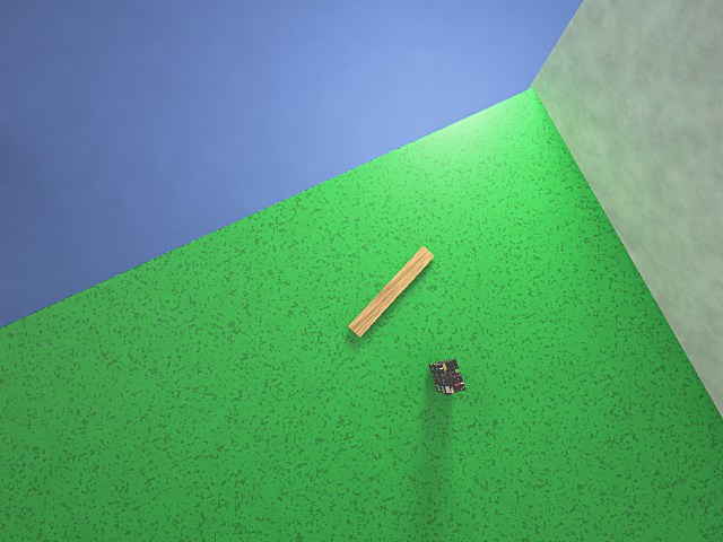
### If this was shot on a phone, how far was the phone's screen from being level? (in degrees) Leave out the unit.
10

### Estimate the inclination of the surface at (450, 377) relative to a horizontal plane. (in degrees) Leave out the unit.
1

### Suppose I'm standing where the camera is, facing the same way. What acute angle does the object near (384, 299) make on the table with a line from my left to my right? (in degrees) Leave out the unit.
47

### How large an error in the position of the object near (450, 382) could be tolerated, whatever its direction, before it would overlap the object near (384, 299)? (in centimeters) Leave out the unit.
15.1

